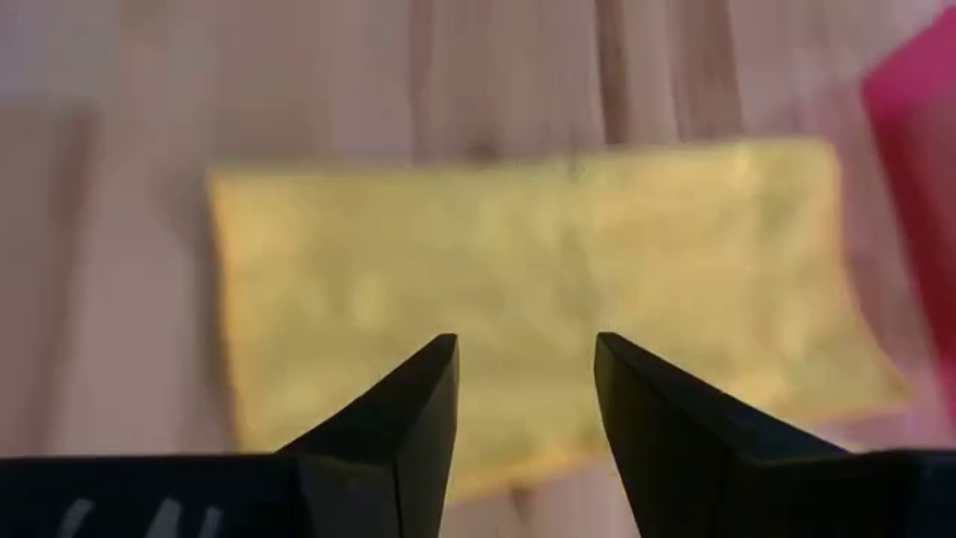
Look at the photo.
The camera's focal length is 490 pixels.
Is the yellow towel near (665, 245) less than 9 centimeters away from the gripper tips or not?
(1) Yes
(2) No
2
